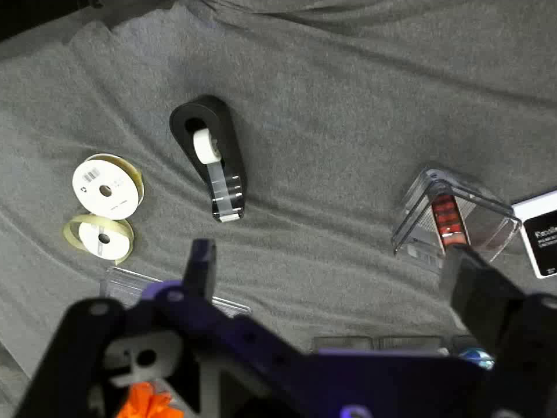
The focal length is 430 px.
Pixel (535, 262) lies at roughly 0.590 meters from the camera.
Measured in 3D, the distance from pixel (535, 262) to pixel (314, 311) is 0.323 meters.
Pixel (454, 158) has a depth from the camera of 0.538 meters.
